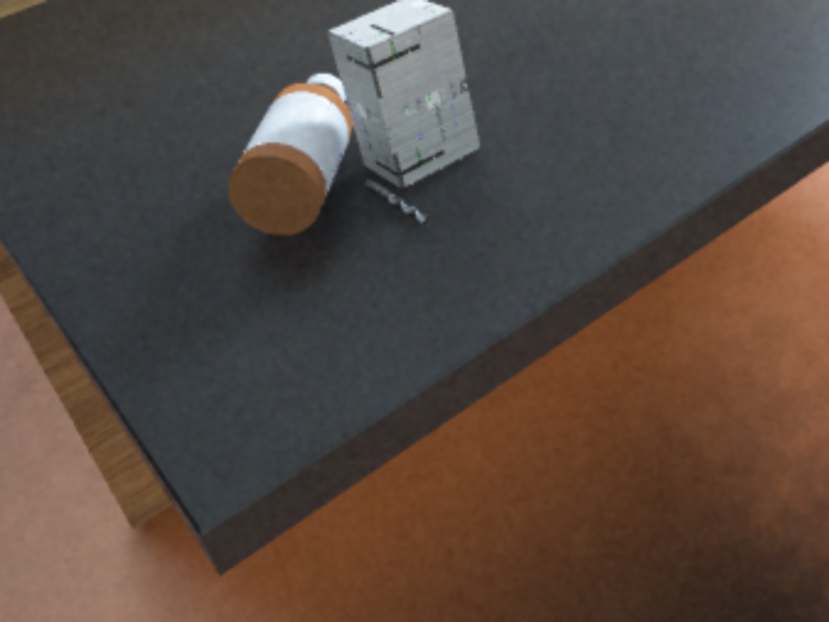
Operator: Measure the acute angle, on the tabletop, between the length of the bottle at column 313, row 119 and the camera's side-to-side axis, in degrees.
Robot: 81
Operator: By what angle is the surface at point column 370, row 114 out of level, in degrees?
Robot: 89
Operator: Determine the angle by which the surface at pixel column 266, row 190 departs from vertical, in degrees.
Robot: 0
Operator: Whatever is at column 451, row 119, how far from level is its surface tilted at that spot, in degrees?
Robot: 90
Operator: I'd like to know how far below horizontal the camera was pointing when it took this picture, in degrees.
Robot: 37
